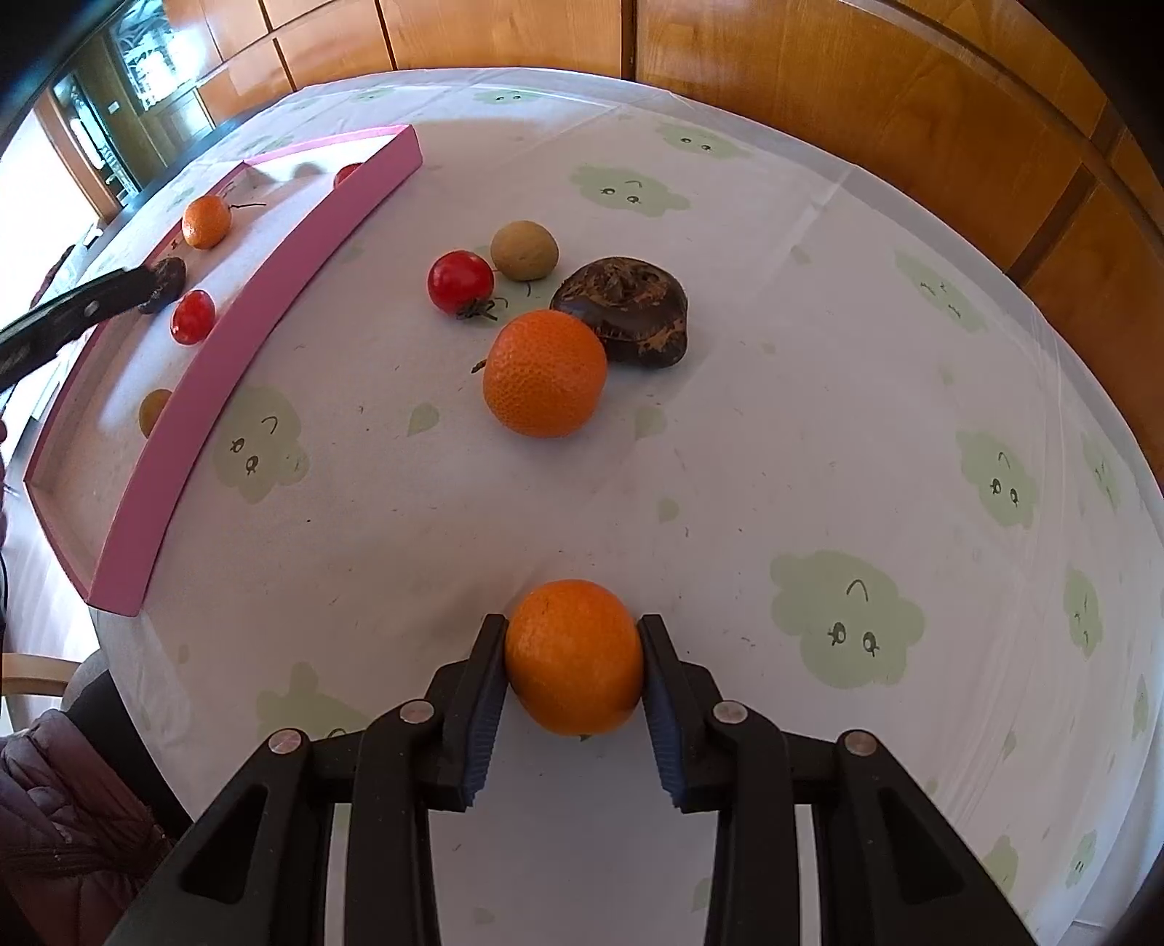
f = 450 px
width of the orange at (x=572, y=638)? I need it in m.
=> 0.033 meters
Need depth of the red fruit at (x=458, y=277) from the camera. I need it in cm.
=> 14.9 centimeters
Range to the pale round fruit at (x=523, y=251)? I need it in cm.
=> 15.5 centimeters
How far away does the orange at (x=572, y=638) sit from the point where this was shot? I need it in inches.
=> 3.9 inches
